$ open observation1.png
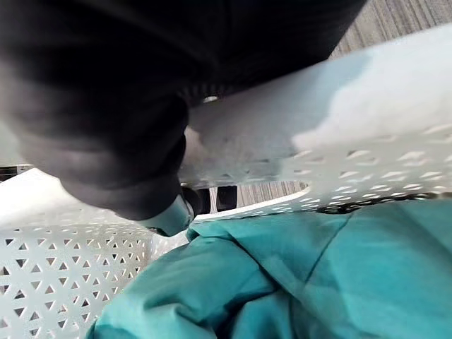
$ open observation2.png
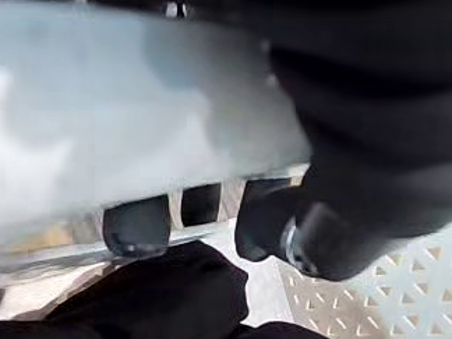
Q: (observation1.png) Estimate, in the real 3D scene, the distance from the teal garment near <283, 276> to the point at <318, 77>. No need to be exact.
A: approx. 11 centimetres
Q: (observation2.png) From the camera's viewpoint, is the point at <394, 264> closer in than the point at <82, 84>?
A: nope
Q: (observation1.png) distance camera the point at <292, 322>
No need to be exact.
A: approx. 12 centimetres
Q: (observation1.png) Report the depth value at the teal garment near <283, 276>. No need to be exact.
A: approx. 13 centimetres
